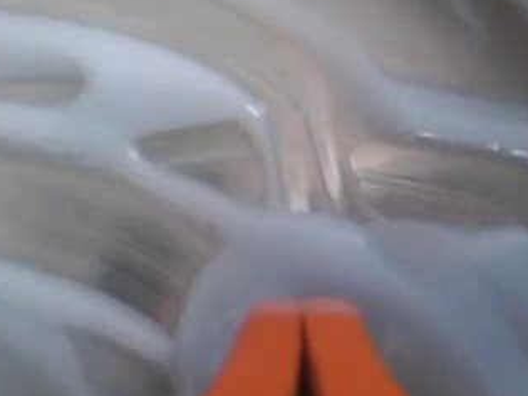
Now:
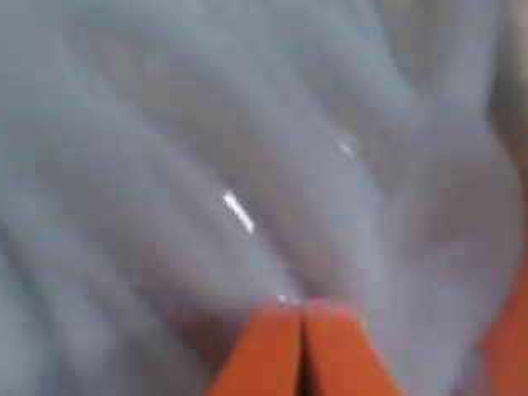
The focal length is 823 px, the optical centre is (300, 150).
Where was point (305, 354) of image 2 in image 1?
on the gripper
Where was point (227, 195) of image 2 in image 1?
out of view
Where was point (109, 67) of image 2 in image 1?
hidden
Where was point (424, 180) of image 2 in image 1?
out of view
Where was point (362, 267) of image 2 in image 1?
out of view
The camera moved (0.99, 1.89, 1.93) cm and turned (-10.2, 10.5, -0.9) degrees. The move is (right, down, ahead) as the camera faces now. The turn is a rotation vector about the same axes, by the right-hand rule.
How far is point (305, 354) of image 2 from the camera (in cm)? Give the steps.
Match in image 1: it moves with the camera, so can't triangulate
Depth by eye ≈ 10.3 cm
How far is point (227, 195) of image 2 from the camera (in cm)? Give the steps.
Match in image 1: out of view, so can't triangulate
Depth by eye ≈ 11.6 cm
